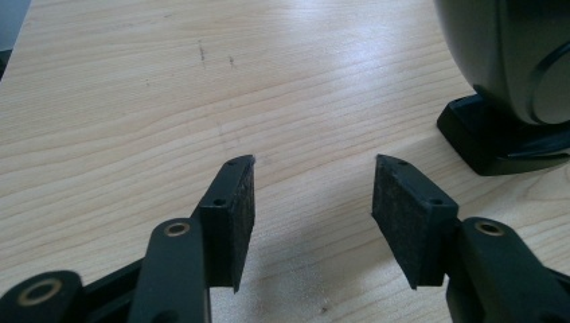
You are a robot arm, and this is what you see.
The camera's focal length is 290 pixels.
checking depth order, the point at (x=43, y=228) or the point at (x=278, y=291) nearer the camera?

point at (x=278, y=291)

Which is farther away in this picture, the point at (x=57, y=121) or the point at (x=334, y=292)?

point at (x=57, y=121)

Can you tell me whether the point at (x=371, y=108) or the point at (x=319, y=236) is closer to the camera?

point at (x=319, y=236)

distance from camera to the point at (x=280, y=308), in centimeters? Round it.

12

